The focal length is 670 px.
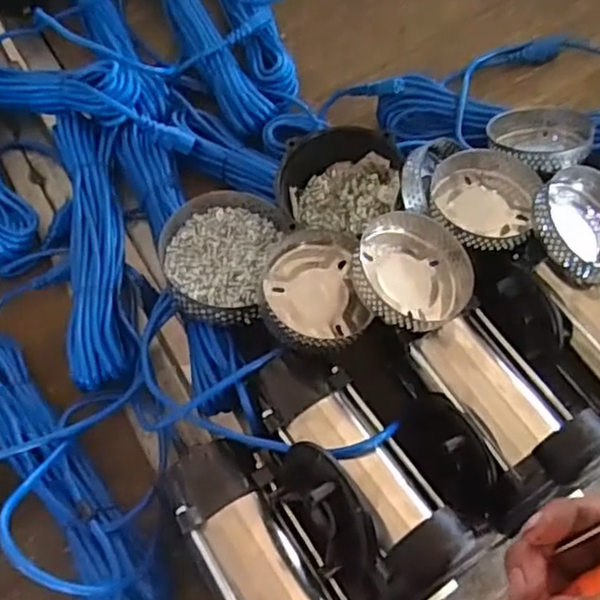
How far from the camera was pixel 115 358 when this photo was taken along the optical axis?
2.139 ft

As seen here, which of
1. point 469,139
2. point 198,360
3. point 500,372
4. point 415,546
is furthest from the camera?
point 469,139

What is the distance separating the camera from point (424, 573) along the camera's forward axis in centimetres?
45.5

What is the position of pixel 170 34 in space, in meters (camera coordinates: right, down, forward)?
(-0.174, -0.355, 0.891)

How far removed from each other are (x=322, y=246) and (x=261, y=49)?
351 millimetres

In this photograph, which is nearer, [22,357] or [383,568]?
[383,568]

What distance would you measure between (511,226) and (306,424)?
275mm

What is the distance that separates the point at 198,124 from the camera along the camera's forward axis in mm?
779

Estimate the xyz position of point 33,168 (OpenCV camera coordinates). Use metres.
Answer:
(-0.329, -0.163, 0.830)

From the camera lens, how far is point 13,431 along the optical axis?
2.068 ft

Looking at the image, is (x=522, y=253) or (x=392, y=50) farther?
(x=392, y=50)

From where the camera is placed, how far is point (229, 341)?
637mm

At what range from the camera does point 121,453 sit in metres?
0.664

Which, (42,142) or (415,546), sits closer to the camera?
(415,546)

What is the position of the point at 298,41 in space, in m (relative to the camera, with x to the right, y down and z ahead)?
(-0.002, -0.345, 0.884)

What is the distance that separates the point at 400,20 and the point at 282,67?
0.668 feet

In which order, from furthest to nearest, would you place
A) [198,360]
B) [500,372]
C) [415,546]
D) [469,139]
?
1. [469,139]
2. [198,360]
3. [500,372]
4. [415,546]

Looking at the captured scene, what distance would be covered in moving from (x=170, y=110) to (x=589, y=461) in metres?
0.586

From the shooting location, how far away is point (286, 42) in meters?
0.888

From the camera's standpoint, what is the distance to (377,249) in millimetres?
597

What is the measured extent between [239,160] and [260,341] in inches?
9.38

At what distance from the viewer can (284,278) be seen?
0.610m

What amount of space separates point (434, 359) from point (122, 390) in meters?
0.299
